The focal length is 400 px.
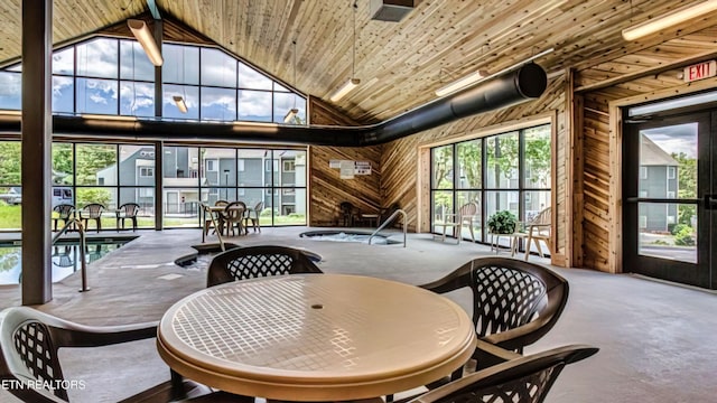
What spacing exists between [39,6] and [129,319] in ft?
10.1

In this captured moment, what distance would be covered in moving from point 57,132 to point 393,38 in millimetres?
7531

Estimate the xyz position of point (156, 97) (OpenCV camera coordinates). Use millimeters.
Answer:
(-5634, -2887, 11273)

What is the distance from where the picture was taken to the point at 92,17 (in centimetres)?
991

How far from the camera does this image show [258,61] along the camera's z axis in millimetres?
11477

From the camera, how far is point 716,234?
452cm

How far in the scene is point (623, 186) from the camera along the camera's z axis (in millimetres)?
5531

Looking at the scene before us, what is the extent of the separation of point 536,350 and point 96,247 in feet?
30.0

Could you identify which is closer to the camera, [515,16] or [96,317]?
[96,317]

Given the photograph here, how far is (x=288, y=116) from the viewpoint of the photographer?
418 inches

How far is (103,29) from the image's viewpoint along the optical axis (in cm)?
1100

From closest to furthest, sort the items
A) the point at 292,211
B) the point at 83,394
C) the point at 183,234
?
the point at 83,394, the point at 183,234, the point at 292,211

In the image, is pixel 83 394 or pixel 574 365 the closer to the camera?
pixel 83 394

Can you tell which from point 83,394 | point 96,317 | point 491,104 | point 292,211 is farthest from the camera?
point 292,211

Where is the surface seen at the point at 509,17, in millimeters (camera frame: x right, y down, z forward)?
(1949, -2384, 5234)

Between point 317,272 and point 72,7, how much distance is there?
10111mm

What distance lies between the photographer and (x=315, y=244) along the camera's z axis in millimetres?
8305

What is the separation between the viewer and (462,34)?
5.98 meters

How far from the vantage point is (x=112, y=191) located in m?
11.4

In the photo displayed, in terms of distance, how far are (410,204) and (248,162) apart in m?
5.07

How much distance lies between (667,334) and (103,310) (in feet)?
15.8

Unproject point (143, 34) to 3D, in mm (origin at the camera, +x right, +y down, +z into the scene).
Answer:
(-2908, -2270, 5484)

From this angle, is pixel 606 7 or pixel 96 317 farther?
pixel 606 7
